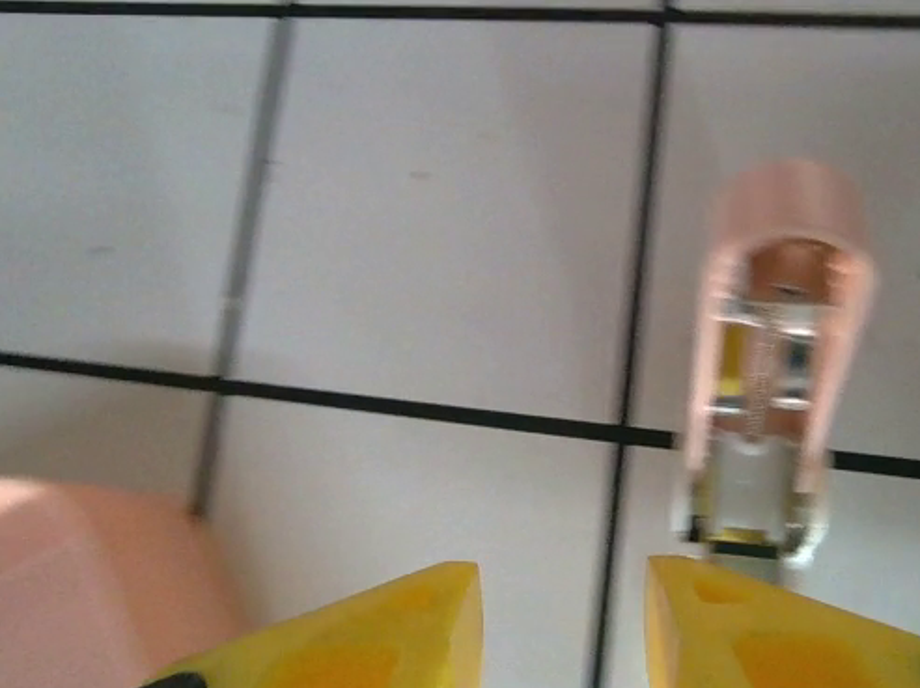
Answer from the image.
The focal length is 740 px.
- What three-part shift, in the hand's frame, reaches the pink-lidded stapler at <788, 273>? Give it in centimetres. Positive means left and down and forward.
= [-3.2, -3.3, 2.8]
